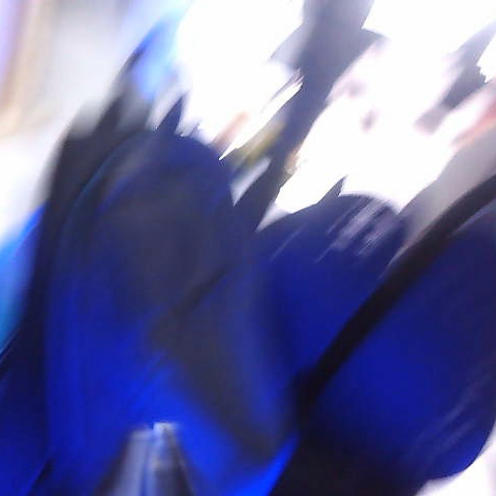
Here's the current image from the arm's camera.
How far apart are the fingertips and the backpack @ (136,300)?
Measured at the fingertips, my distance to the backpack @ (136,300) is 12.4 inches.
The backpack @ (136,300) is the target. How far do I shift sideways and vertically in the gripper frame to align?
The alignment correction needed for the backpack @ (136,300) in the gripper's frame is 2.0 inches left and 6.2 inches down.
